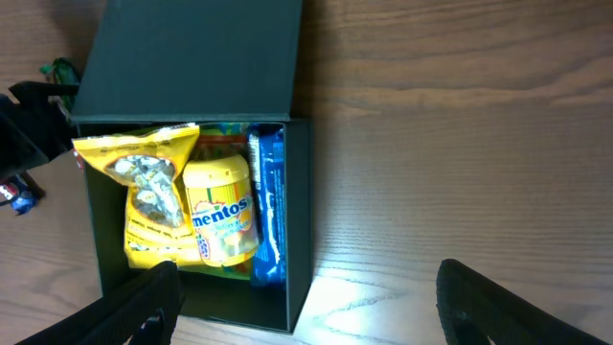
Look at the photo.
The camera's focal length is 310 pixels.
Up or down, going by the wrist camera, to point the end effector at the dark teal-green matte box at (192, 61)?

up

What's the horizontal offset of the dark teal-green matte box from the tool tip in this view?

9.4 cm to the left

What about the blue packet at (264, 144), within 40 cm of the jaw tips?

yes

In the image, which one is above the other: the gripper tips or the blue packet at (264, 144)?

the blue packet at (264, 144)

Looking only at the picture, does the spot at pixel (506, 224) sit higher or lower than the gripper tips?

higher

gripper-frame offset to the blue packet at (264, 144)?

3.5 cm to the left, 2.0 cm down and 18.4 cm forward

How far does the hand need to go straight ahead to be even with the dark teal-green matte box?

20.1 cm

